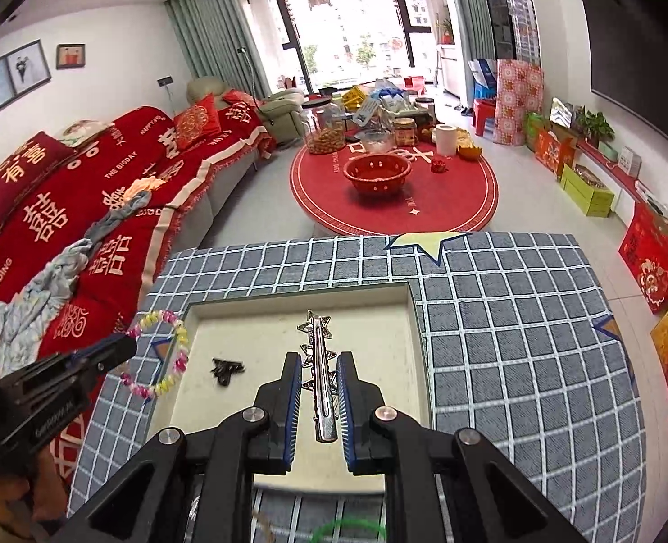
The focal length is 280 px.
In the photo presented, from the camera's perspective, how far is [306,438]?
227 millimetres

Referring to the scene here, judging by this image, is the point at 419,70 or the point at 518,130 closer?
the point at 518,130

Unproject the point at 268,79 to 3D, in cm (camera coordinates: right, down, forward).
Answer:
(-73.1, -232.1, 267.6)

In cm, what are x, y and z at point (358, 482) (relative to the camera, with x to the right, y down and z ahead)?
(2.5, 18.3, 19.0)

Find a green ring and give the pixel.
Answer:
(347, 540)

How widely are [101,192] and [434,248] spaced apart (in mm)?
1693

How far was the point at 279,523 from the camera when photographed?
168mm

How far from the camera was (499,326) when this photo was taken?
0.894 ft

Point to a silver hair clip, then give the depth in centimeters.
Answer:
[320, 345], 13.2 centimeters

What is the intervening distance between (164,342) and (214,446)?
1.219 feet

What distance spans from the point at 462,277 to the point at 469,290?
0.02 meters

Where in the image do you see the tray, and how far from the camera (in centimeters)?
[297,300], 32.5 centimeters

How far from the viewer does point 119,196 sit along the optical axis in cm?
121.2

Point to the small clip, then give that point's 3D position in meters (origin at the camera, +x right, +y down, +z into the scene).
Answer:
[227, 369], at (-0.122, 0.111, 0.286)

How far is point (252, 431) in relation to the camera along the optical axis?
0.06 metres

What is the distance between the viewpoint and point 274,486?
17.3cm

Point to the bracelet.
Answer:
(164, 345)

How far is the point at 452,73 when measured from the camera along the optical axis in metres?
2.82

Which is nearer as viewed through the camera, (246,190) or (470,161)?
(470,161)

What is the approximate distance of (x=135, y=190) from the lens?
1114 millimetres

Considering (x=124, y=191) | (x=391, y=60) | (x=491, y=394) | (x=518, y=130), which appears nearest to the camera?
(x=491, y=394)

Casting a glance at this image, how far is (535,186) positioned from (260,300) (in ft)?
6.05
